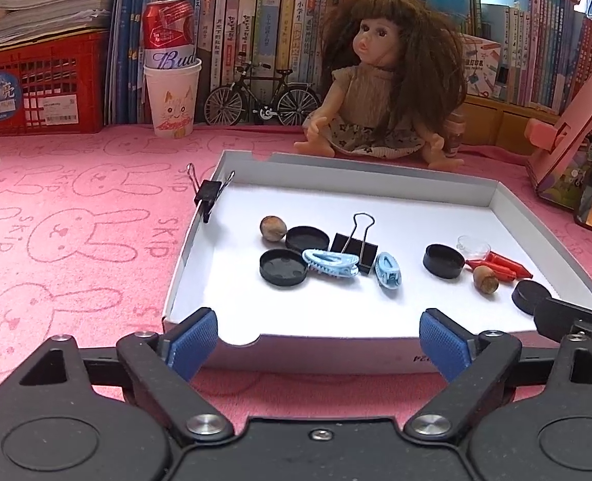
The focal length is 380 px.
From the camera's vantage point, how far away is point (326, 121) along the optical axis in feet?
1.541

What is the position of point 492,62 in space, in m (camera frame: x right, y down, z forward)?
(0.313, -0.286, 0.510)

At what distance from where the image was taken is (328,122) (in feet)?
1.557

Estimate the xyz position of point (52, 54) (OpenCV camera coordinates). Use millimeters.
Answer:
(-348, -253, 411)

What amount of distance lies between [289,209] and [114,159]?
0.750ft

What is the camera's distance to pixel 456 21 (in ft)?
1.585

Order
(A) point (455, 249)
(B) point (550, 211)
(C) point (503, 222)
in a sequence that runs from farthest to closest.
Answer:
(B) point (550, 211)
(C) point (503, 222)
(A) point (455, 249)

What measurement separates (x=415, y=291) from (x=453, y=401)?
20.7 cm

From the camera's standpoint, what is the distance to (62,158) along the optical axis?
40.1 cm

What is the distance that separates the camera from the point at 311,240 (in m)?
0.297

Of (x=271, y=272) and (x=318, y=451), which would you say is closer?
(x=318, y=451)

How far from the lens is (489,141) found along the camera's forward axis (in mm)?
572

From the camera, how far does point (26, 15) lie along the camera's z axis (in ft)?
1.197

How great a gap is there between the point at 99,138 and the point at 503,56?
0.639 metres

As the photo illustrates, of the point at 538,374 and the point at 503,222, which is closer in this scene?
the point at 538,374

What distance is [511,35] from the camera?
49.2 cm

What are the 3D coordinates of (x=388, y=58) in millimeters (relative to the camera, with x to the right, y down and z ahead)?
(110, -222, 419)

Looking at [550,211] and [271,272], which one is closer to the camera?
[271,272]

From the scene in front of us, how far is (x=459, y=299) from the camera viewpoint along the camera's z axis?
0.859 feet

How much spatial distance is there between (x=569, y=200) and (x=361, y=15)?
0.369m

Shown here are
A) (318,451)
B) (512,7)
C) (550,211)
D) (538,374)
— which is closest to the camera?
(318,451)

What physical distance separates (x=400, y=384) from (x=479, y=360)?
128 millimetres

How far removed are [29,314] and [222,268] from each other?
0.139 meters
